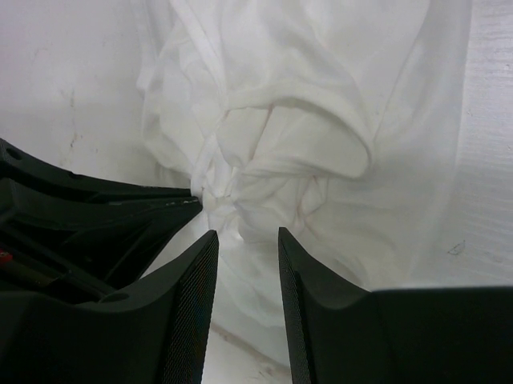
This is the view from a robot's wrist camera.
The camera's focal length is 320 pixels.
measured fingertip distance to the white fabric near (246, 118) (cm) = 7
